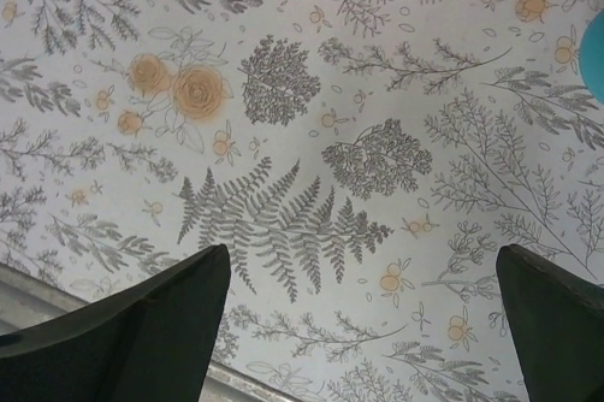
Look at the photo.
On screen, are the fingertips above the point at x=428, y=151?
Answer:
no
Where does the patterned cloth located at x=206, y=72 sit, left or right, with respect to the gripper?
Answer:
left
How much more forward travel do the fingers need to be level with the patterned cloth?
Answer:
~203mm
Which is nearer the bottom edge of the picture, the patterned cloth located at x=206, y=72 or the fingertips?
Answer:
the fingertips
